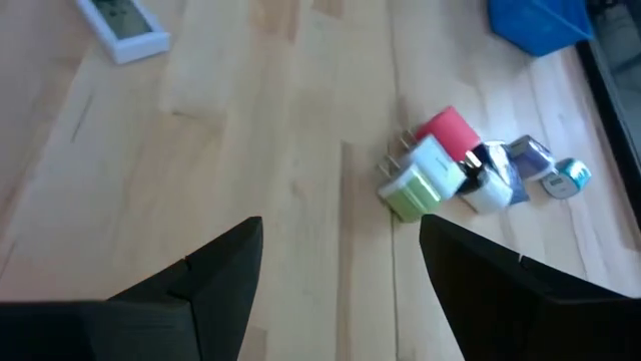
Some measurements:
Input: Range to pixel column 66, row 170?
A: 6.8 inches
B: 4.6 inches
Output: A
Input: closer one? pixel column 417, row 110 / pixel column 97, row 148
A: pixel column 417, row 110
B: pixel column 97, row 148
Output: B
Input: Quick one: depth of pixel column 219, row 68?
A: 4.3 inches
B: 9.2 inches
Output: B
Input: What's the distance to pixel column 629, row 174 from the camera position?
A: 63.2 inches
B: 16.2 inches
C: 124.8 inches
D: 32.0 inches
Output: B
Input: Let me know the depth of pixel column 600, row 91.
A: 11.0 inches
B: 6.6 inches
C: 18.2 inches
D: 4.0 inches
Output: C
Input: How far from the camera would you say pixel column 273, row 179 is?
A: 5.4 inches
B: 3.4 inches
C: 8.7 inches
D: 2.1 inches
Output: C
Input: Measure the straight-line distance from pixel column 417, row 110 to pixel column 600, row 91.
A: 14.0 inches
B: 2.3 inches
C: 7.7 inches
D: 4.2 inches
Output: A
